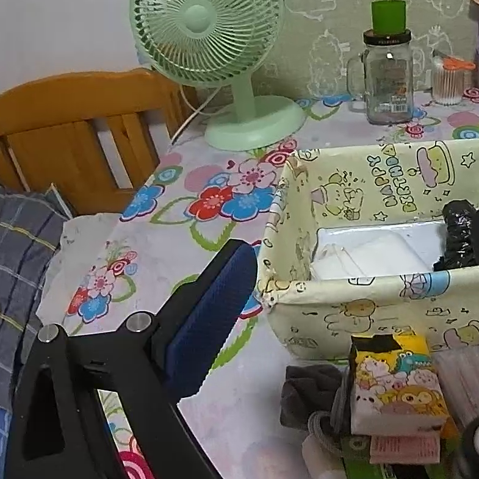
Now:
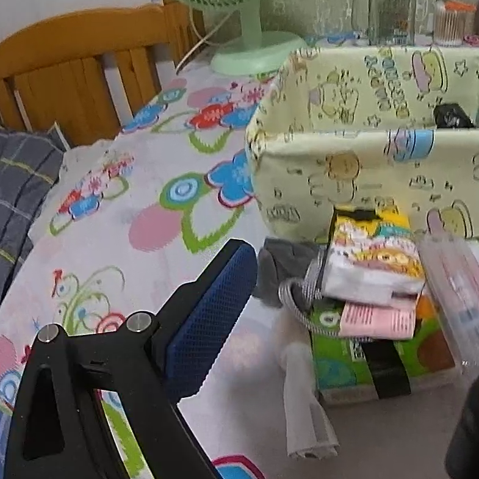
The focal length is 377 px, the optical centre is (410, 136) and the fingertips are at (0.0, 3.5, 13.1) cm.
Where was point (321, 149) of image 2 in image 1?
[336, 299]
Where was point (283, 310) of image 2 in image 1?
[313, 439]
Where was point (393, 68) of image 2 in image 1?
[397, 166]
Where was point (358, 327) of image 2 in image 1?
[387, 454]
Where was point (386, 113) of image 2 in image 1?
[393, 209]
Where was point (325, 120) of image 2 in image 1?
[330, 218]
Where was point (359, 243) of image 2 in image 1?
[382, 381]
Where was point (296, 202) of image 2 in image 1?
[313, 335]
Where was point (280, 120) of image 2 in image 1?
[287, 241]
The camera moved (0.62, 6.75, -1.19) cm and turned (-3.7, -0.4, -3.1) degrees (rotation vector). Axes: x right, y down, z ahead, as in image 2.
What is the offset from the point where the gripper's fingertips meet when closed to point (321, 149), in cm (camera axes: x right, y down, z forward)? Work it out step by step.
Match in image 1: (336, 299)
Lens distortion: too large to triangulate
Depth ~ 21.1 cm
Right of the camera = (x - centre x) * depth / focal length = (321 - 410) * 21.1 / 377 = -5.0 cm
Down from the camera = (y - centre y) * depth / focal length = (149 - 136) * 21.1 / 377 = 0.7 cm
From the fingertips = (right, down, depth) - fingertips = (-5.0, 0.7, 21.1) - (0.0, 3.5, 13.1) = (-5.0, -2.8, 8.0) cm
Would the fingertips close on that exact spot? no
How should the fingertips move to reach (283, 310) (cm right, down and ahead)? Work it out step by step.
Match in image 1: (313, 439)
Lens distortion: too large to triangulate
Depth ~ 19.2 cm
Right of the camera ~ -7.3 cm
Down from the camera ~ 10.0 cm
From the fingertips = (right, down, depth) - fingertips = (-7.3, 10.0, 19.2) - (0.0, 3.5, 13.1) = (-7.3, 6.5, 6.1) cm
Would the fingertips close on that exact spot? no
